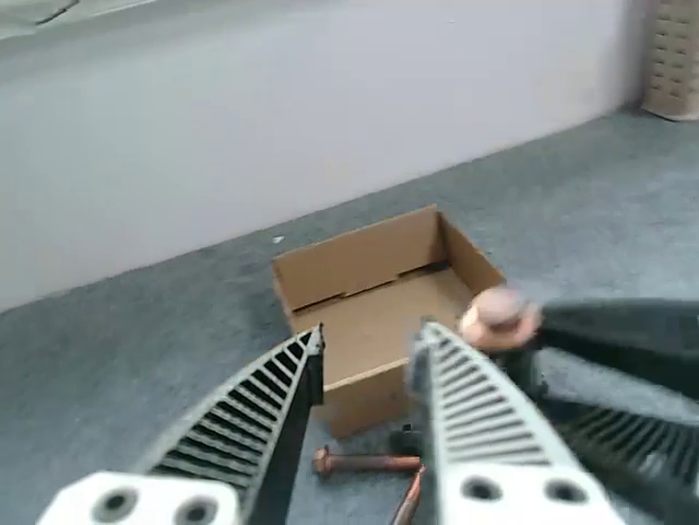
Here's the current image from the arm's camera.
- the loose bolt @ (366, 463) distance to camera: 11.9 inches
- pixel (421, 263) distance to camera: 17.3 inches
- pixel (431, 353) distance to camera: 4.3 inches
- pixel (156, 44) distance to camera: 16.5 inches
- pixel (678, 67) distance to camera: 22.7 inches
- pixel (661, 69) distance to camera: 23.5 inches
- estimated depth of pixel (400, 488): 11.6 inches
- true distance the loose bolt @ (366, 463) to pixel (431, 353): 8.6 inches
